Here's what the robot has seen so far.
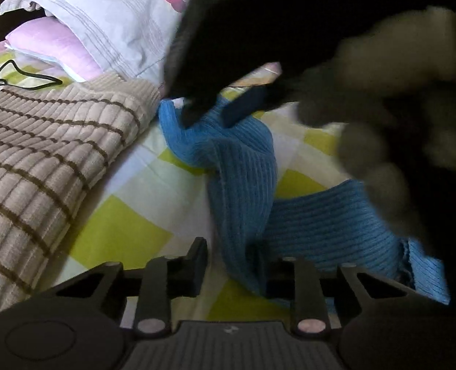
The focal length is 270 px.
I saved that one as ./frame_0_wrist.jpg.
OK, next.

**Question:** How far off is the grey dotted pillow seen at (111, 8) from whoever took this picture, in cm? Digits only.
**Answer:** 25.0

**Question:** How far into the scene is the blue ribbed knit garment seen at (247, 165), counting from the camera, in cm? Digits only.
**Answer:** 17.3

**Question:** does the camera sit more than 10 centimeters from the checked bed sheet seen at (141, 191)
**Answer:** yep

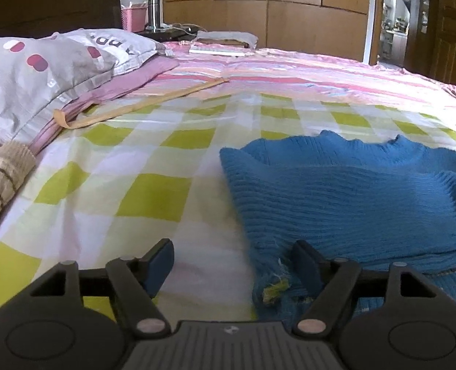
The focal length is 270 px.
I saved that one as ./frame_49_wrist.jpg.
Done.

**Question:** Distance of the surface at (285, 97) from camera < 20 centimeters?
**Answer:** nope

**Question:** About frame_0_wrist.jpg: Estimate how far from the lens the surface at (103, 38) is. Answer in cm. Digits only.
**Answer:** 25.0

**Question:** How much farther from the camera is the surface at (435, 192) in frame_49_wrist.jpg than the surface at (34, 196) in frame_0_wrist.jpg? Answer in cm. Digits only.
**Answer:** 7.4

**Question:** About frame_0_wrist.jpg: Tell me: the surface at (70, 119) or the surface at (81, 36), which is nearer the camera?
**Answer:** surface at (70, 119)

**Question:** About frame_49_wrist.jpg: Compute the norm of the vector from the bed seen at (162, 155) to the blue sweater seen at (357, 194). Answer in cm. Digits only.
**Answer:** 18.8

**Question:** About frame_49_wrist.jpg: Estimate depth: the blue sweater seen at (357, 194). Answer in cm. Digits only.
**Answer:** 19.3

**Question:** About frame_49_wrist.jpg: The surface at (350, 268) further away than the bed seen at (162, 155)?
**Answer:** nope

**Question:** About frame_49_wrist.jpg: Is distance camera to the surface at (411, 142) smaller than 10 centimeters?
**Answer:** nope

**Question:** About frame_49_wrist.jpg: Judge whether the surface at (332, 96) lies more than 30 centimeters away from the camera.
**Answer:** yep

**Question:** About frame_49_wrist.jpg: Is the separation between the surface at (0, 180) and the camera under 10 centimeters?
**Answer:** nope

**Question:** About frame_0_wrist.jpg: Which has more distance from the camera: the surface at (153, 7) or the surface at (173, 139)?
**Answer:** surface at (153, 7)

